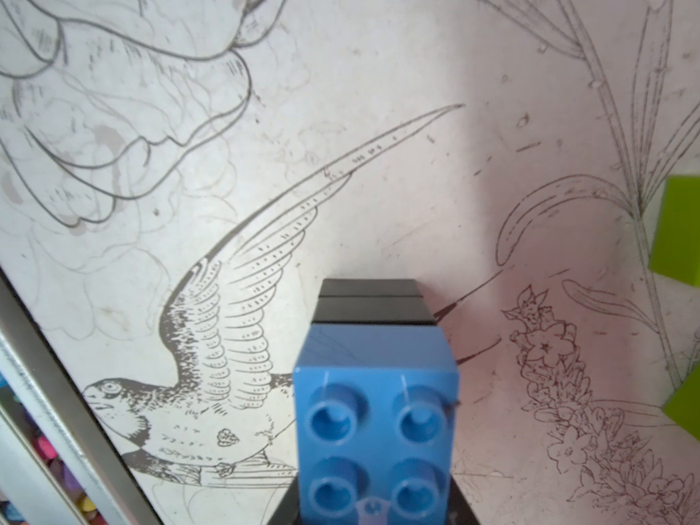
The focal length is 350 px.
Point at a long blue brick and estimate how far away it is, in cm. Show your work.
Location: (376, 419)
Opposite edges: (299, 466), (449, 466)
Size in the image = 449 - 299 = 150 px
Real size ≈ 3.0 cm
Distance = focal length · real size / size in the image = 350 · 3.0 / 150 = 7.0 cm
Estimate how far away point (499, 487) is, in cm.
15.5
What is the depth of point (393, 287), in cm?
11.3
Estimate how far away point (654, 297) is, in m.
0.130
